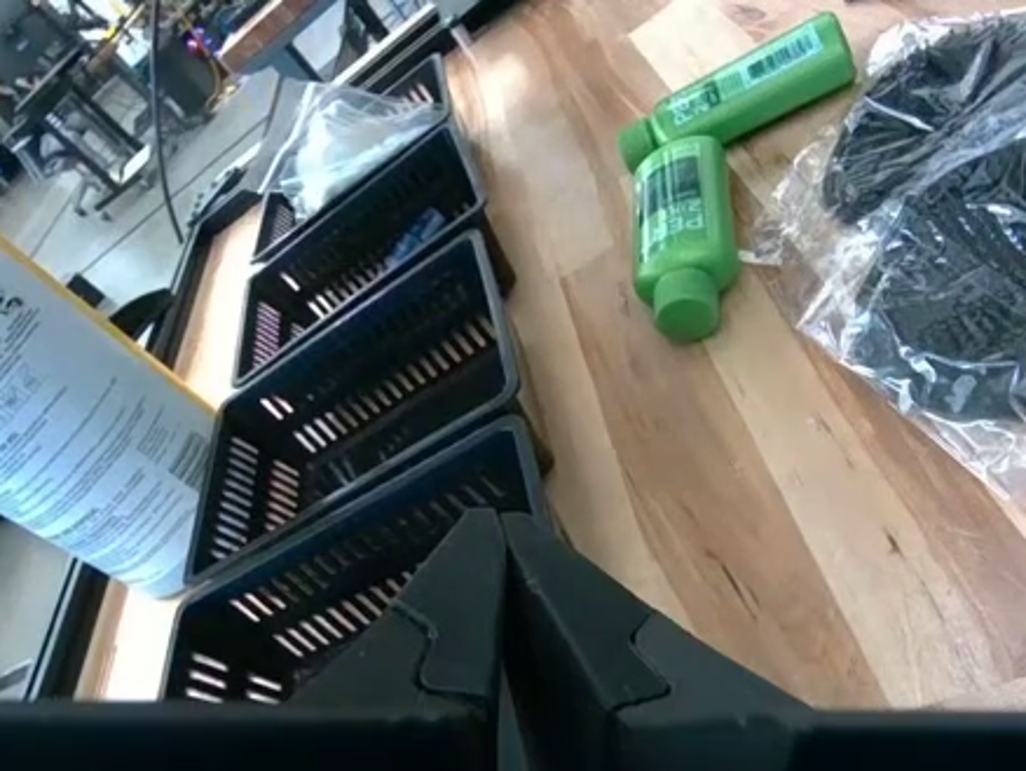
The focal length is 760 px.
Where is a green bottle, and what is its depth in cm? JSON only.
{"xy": [795, 69], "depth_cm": 30.6}
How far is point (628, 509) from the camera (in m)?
0.254
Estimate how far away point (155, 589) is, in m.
0.398
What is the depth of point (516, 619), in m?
0.088
